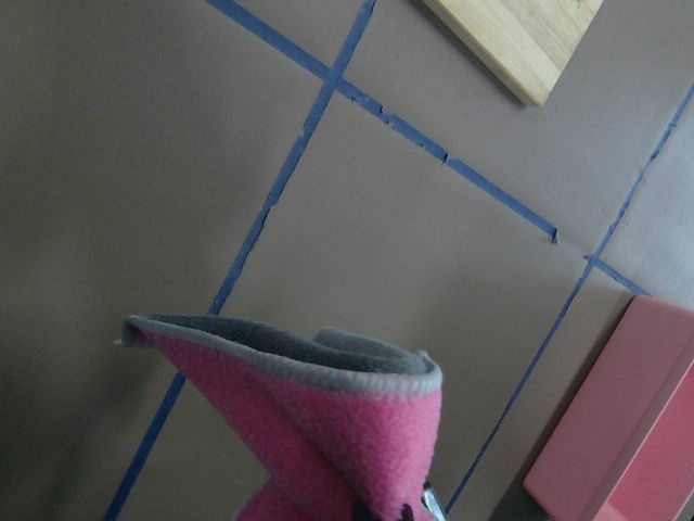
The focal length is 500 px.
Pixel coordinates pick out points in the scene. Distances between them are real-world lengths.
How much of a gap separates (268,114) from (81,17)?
0.398 ft

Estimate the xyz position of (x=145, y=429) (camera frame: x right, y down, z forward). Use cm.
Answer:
(-15.5, 12.7, 38.7)

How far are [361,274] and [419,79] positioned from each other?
6.45 inches

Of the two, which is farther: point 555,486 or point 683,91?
point 555,486

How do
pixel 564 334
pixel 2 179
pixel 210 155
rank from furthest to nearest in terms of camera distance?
1. pixel 564 334
2. pixel 210 155
3. pixel 2 179

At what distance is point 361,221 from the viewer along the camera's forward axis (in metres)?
0.42

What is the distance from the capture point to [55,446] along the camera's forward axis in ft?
1.17

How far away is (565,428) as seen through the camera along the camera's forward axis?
65.3cm

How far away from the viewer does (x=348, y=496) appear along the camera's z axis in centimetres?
14.8

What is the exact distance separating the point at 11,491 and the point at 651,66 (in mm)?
682

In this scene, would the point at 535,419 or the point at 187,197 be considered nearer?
the point at 187,197

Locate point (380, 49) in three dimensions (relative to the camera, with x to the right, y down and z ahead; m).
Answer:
(0.024, -0.158, 0.372)

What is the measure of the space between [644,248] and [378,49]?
0.45 metres

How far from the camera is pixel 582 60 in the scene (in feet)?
1.54

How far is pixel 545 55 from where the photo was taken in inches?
16.92

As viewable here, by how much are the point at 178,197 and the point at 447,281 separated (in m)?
0.26

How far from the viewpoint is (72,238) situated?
0.32m

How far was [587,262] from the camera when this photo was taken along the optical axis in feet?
1.90

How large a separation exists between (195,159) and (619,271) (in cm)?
52.4

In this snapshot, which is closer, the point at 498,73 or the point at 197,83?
the point at 197,83

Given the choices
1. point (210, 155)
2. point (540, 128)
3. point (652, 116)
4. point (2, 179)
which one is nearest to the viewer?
point (2, 179)

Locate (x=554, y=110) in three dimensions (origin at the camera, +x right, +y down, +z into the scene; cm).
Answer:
(19.5, -14.4, 47.5)

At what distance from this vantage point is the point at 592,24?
0.46 metres
